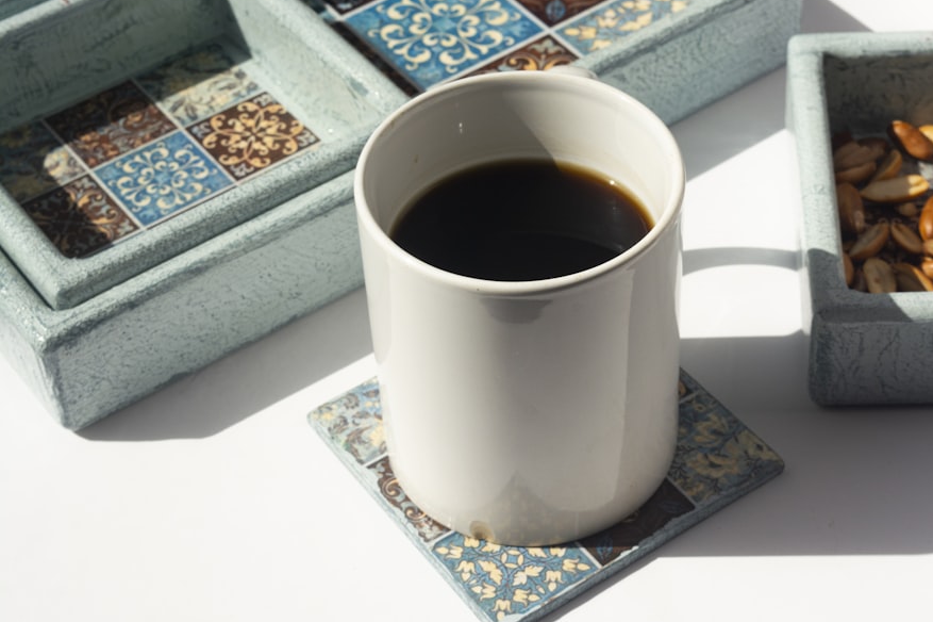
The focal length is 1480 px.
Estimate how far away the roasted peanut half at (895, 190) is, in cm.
65.8
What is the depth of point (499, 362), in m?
0.489
